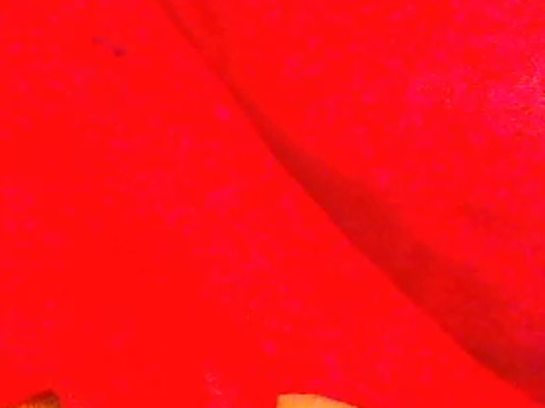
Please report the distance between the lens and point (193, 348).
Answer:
I'd estimate 10 centimetres.
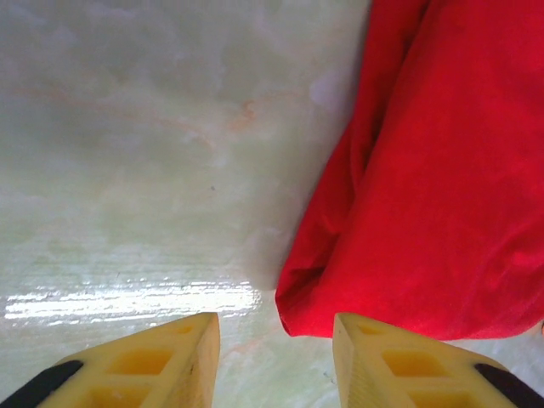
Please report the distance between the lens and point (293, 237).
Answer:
I'd estimate 17 centimetres.
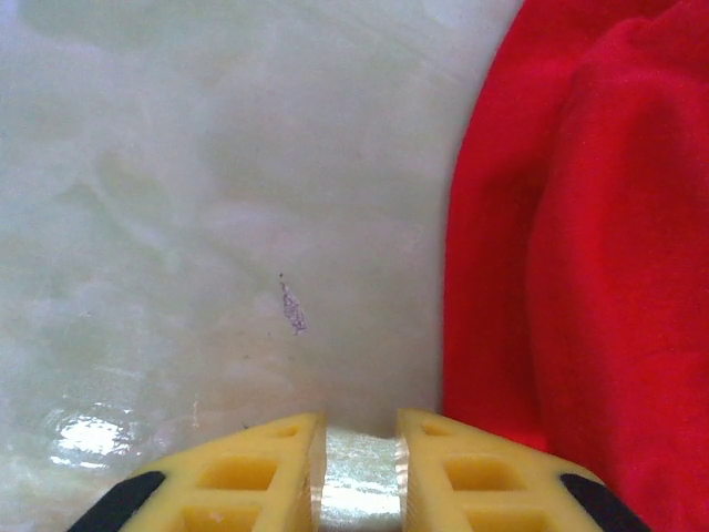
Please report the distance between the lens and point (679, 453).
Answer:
I'd estimate 9 centimetres.
